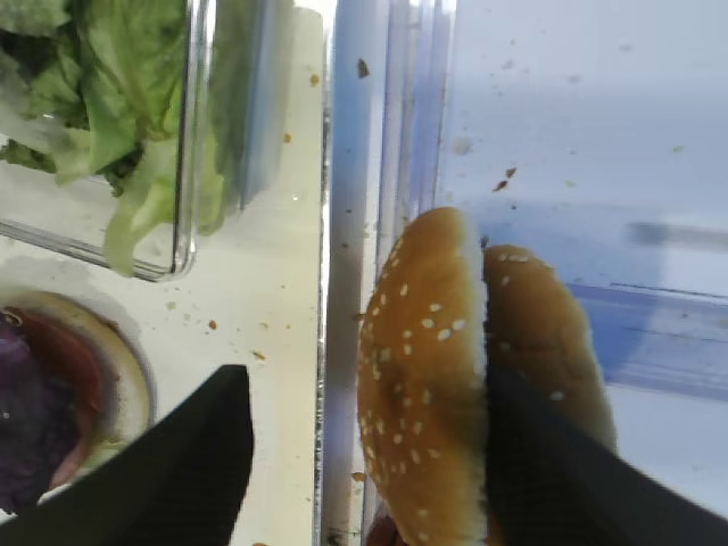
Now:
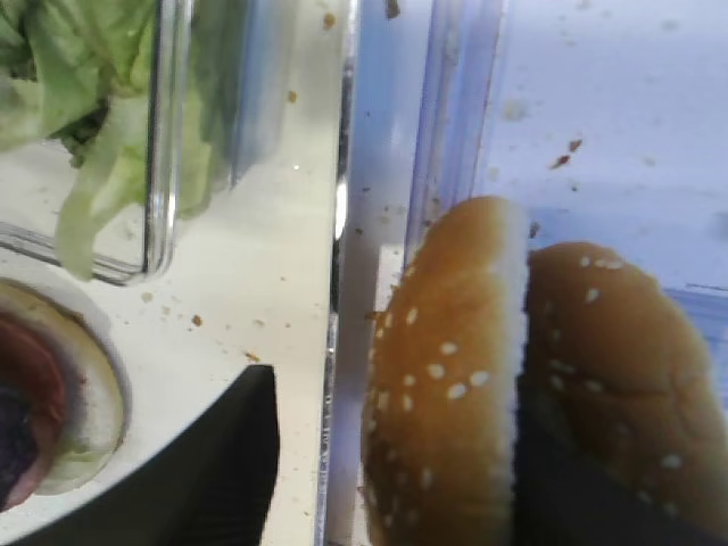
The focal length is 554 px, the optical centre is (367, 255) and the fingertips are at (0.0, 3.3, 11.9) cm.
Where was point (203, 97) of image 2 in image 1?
[217, 139]
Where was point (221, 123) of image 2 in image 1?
[232, 159]
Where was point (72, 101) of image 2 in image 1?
[115, 144]
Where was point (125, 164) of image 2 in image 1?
[158, 190]
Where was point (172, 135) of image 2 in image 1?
[194, 168]
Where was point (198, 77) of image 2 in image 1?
[214, 124]
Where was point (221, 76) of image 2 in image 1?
[231, 123]
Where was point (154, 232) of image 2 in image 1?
[180, 242]
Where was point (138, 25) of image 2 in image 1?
[168, 86]
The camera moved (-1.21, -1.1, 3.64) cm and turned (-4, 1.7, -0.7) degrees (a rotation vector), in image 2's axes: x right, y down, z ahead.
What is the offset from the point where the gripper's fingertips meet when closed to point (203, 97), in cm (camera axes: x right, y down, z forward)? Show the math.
In image 1: (217, 139)
Lens distortion: small
With the camera's turn undone = (217, 139) rotated by (4, -1.7, 0.7) degrees = (198, 95)
Shift in x = 198 - 203 = -5 px, too small to triangulate
Estimated depth ≈ 13.9 cm
Right of the camera = (x - centre x) * depth / focal length = (203 - 367) * 13.9 / 554 = -4.1 cm
Down from the camera = (y - centre y) * depth / focal length = (97 - 255) * 13.9 / 554 = -4.0 cm
From the fingertips = (right, down, depth) - fingertips = (-4.1, -4.0, 13.9) - (0.0, 3.3, 11.9) = (-4.1, -7.3, 2.0) cm
Between the fingers? no
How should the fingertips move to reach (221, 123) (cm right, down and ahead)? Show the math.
In image 1: (232, 159)
Lens distortion: small
With the camera's turn undone = (232, 159) rotated by (4, -1.7, 0.7) degrees = (214, 116)
Shift in x = 214 - 221 = -7 px, too small to triangulate
Estimated depth ≈ 15.0 cm
Right of the camera = (x - centre x) * depth / focal length = (221 - 367) * 15.0 / 554 = -4.0 cm
Down from the camera = (y - centre y) * depth / focal length = (123 - 255) * 15.0 / 554 = -3.6 cm
From the fingertips = (right, down, depth) - fingertips = (-4.0, -3.6, 15.0) - (0.0, 3.3, 11.9) = (-4.0, -6.9, 3.1) cm
Between the fingers? no
